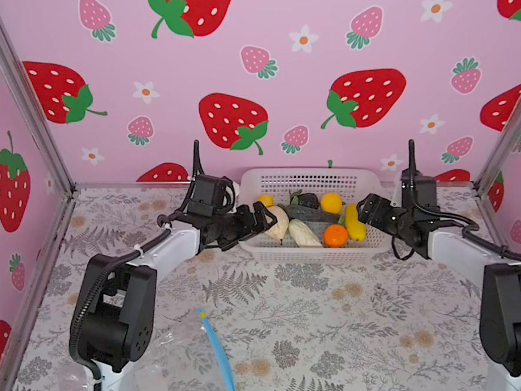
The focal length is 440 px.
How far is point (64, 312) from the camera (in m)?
0.991
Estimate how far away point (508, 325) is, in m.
0.544
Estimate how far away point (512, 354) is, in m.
0.544
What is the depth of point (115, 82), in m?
1.033
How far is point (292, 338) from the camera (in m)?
0.952
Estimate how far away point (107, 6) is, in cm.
90.6
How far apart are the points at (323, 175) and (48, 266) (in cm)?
74.2
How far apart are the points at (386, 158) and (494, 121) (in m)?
0.278
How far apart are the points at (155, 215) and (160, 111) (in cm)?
27.4
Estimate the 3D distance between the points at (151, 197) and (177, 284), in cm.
30.1
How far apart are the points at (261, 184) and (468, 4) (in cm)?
60.2
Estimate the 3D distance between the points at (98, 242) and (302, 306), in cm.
54.0
